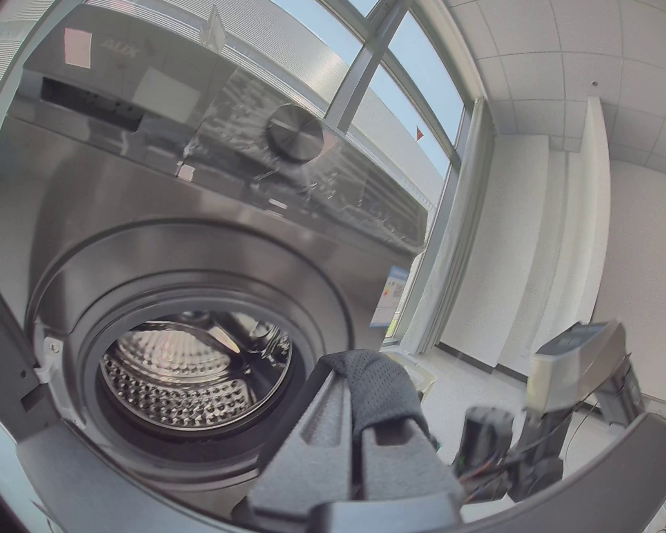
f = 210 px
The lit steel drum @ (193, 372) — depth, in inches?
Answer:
~18.0 inches.
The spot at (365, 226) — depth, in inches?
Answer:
~10.8 inches.
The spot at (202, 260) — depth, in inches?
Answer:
~7.4 inches.
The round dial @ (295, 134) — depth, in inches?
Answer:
~7.0 inches.
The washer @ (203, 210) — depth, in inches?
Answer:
~6.6 inches.
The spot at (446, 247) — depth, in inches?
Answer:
~67.9 inches.
